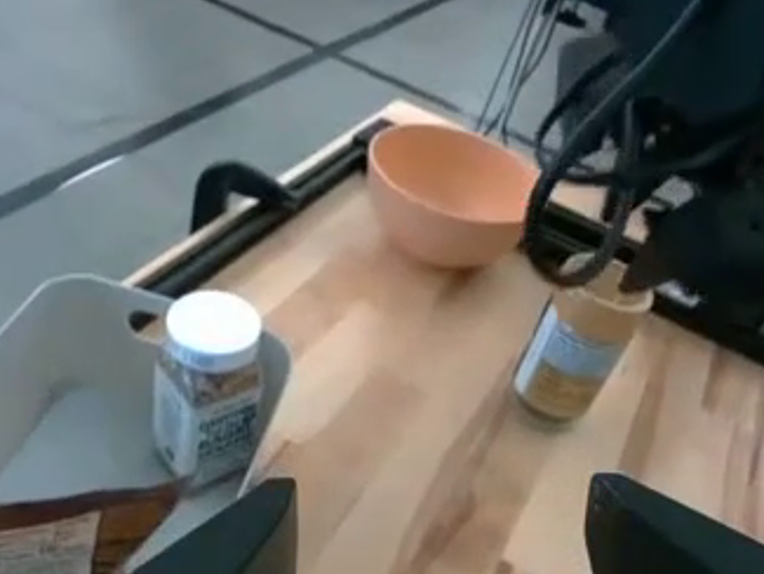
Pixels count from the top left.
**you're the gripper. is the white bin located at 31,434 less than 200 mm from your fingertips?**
no

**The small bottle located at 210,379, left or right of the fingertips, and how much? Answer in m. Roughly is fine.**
left: 0.09 m

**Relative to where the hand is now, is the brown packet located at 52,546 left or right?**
left

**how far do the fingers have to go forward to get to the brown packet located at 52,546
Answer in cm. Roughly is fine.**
14 cm

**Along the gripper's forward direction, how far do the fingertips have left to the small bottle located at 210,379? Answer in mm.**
241 mm

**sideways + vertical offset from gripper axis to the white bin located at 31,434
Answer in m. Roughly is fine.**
left: 0.20 m and down: 0.12 m

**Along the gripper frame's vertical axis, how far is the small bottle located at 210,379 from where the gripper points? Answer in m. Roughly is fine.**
down: 0.07 m

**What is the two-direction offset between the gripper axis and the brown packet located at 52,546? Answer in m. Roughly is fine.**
left: 0.13 m and down: 0.10 m

